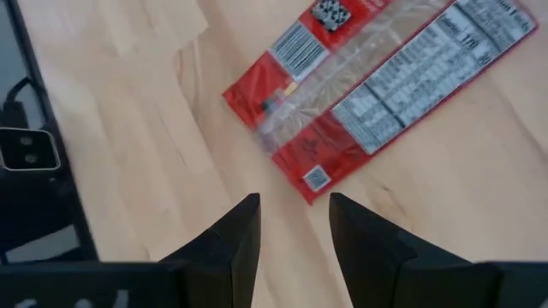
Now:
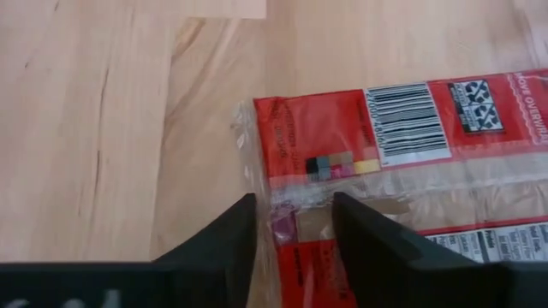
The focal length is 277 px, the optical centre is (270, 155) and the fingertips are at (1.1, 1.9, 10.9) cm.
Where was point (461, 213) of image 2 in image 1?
[347, 81]
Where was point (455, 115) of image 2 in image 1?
[321, 27]
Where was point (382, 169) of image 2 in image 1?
[298, 85]
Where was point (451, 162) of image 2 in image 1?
[331, 56]
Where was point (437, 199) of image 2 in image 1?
[332, 82]
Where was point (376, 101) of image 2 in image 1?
[278, 50]
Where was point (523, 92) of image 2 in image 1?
out of view
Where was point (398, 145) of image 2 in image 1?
[300, 67]
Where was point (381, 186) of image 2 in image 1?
[302, 94]
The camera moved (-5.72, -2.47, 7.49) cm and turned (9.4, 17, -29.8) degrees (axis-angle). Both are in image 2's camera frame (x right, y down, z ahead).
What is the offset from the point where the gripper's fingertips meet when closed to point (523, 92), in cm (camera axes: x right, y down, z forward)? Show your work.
Same point in image 1: out of view, so can't triangulate
Estimated depth ≈ 11.2 cm
Right of the camera ≈ 10.4 cm
Down from the camera ≈ -2.6 cm
Offset = (right, down, depth) - fingertips = (10.4, -2.6, 11.2) - (1.1, 1.9, 10.9) = (9.3, -4.5, 0.3) cm
Is that point where the fingertips would close? no
